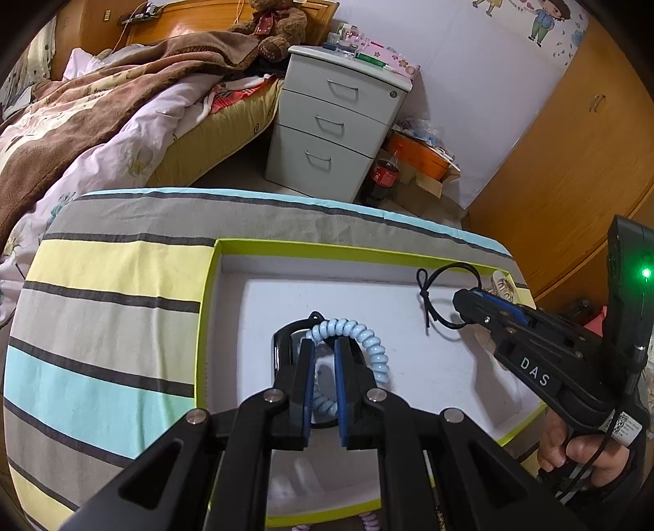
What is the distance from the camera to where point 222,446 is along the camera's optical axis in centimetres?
6.1

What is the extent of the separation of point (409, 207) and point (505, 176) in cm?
53.9

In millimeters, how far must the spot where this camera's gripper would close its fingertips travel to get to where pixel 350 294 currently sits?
60

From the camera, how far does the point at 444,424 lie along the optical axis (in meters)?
0.059

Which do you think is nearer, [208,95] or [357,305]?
[357,305]

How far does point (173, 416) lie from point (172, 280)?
0.286 ft

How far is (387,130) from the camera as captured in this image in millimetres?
703

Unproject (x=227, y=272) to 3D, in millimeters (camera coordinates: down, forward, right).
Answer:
(-6, 158, -64)

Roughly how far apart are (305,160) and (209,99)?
447mm

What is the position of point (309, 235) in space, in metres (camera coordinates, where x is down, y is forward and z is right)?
(-0.037, 0.201, -0.011)

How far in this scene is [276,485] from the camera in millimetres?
101

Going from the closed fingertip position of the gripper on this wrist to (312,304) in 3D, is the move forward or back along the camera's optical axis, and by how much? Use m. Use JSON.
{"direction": "forward", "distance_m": 0.038}

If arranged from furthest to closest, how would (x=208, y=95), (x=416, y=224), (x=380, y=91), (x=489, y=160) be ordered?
(x=489, y=160) → (x=380, y=91) → (x=208, y=95) → (x=416, y=224)

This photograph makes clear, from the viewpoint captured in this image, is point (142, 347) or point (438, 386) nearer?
point (142, 347)

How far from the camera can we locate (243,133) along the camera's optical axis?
653 millimetres

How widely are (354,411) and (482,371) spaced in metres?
0.175

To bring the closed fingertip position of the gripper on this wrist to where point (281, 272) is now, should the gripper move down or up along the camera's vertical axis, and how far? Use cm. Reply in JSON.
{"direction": "up", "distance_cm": 4.1}

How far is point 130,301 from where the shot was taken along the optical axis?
0.425ft

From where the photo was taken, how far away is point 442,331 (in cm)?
18.9

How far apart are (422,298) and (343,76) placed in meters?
0.748

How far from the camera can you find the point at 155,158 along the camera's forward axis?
1.176ft

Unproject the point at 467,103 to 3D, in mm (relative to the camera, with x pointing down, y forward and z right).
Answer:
(-847, 824, 685)

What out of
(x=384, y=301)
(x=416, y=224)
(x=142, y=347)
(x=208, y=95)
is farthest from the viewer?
(x=208, y=95)

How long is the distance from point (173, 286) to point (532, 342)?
8.55 inches

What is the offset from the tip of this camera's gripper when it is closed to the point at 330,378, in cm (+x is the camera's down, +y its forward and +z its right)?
(2.3, 1.0, 0.4)

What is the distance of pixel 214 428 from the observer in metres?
0.063

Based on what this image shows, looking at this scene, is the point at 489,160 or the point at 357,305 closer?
the point at 357,305
